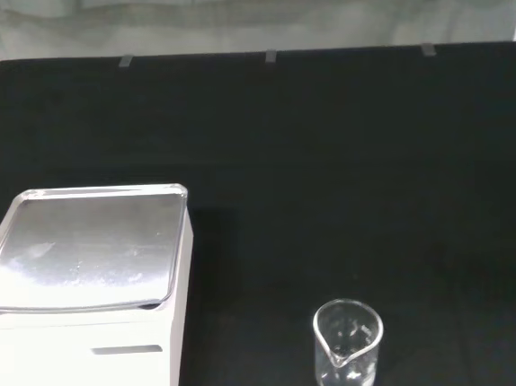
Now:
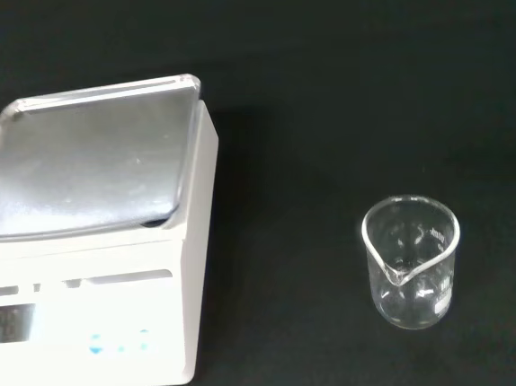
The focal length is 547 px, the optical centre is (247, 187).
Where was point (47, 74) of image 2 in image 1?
[37, 160]
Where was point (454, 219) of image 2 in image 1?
[379, 320]
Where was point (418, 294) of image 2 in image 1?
[349, 376]
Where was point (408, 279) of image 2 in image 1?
[346, 363]
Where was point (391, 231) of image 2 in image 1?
[334, 324]
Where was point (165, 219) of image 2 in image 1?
[159, 303]
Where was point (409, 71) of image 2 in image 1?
[346, 194]
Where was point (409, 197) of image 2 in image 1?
[348, 301]
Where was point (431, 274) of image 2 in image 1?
[360, 360]
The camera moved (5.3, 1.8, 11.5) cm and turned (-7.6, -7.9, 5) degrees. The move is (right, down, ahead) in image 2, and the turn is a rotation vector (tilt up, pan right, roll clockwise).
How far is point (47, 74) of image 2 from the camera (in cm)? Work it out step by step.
Match in image 1: (37, 160)
Lens distortion: small
With the camera's turn undone = (37, 160) rotated by (7.6, 7.9, -5) degrees = (113, 104)
Parallax in x = 113 - 47 = 66 px
Pixels from centre = 113 - 247 = -134 px
Depth = (focal length * move right - pixels from centre * move ahead) / parallax = (547 * 5.3 - (-134) * 11.5) / 66 = (2899.1 - (-1541)) / 66 = 4440.1 / 66 = 67.3 cm
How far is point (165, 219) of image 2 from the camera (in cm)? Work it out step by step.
Match in image 1: (159, 303)
Lens distortion: small
With the camera's turn undone = (159, 303) rotated by (7.6, 7.9, -5) degrees = (243, 232)
Parallax in x = 243 - 165 = 78 px
Pixels from centre = 243 - 247 = -4 px
Depth = (focal length * move right - pixels from centre * move ahead) / parallax = (547 * 5.3 - (-4) * 11.5) / 78 = (2899.1 - (-46)) / 78 = 2945.1 / 78 = 37.8 cm
